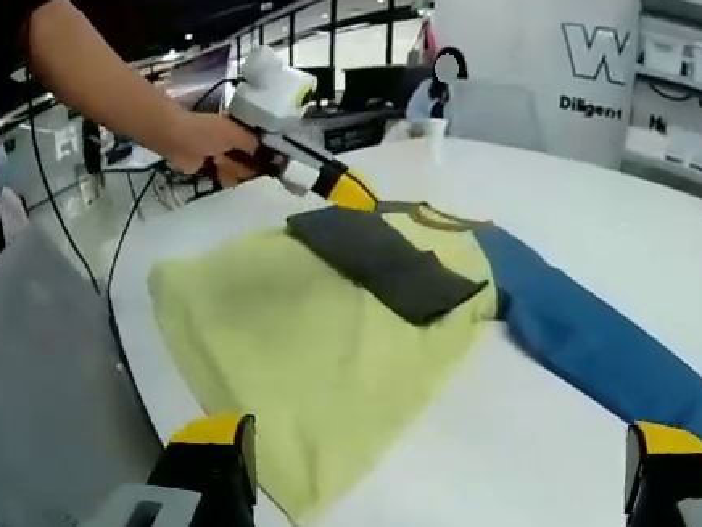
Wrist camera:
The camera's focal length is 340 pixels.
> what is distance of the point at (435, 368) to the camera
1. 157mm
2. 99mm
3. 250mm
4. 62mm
3.
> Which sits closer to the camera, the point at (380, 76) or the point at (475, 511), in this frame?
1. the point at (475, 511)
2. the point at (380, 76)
1.
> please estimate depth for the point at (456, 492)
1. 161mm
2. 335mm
1.
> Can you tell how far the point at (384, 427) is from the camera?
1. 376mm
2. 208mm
2.
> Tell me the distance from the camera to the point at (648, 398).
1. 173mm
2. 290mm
1.
